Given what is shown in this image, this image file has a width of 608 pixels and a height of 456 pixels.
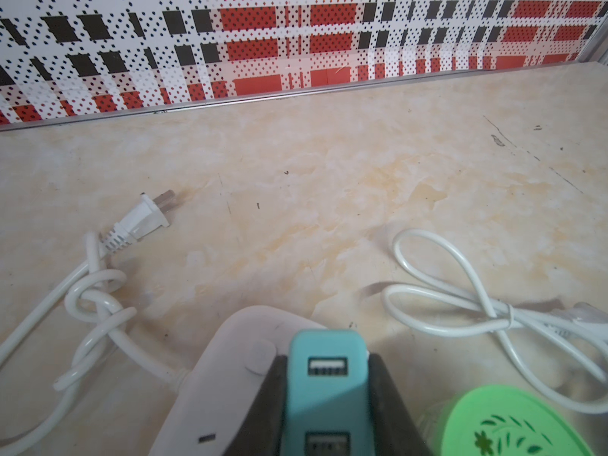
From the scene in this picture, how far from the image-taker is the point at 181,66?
34.8 centimetres

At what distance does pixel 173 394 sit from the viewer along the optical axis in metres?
0.159

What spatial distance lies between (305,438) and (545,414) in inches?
4.42

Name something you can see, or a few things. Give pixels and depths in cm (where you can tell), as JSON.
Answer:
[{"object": "green lid", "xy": [501, 422], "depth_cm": 10.3}, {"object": "tabletop", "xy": [312, 158], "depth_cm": 27.6}, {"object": "white cable", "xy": [470, 308]}, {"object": "teal plug", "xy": [328, 379], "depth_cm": 7.8}, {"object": "white socket block", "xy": [233, 355]}]

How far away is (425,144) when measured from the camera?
11.44 inches

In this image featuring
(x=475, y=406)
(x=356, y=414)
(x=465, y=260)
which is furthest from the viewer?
(x=465, y=260)

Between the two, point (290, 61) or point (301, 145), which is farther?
point (290, 61)

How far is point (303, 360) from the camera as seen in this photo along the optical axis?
82 millimetres

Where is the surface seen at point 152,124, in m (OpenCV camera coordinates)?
(-0.170, -0.110, 0.308)

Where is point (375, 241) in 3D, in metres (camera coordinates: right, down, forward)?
(0.062, 0.010, 0.214)

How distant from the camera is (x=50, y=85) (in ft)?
1.070

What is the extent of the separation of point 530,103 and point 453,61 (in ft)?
0.510

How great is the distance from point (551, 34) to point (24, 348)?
0.796 m

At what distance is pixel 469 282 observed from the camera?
191 millimetres

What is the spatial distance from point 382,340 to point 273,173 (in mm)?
175

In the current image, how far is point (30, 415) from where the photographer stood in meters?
0.156

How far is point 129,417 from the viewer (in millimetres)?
154

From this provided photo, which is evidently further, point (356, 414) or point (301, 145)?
point (301, 145)
